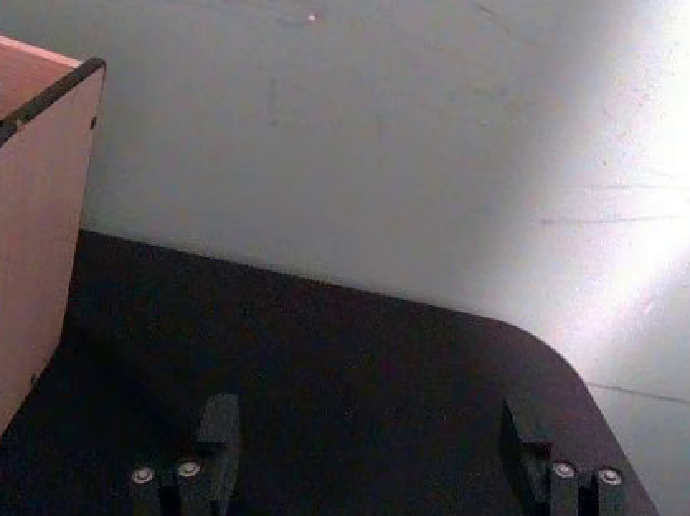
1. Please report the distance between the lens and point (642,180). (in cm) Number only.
40.3
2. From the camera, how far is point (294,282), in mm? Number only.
404
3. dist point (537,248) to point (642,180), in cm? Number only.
7.7
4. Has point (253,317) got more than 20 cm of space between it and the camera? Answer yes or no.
Yes
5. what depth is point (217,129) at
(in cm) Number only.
36.0
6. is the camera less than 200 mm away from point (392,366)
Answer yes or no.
No
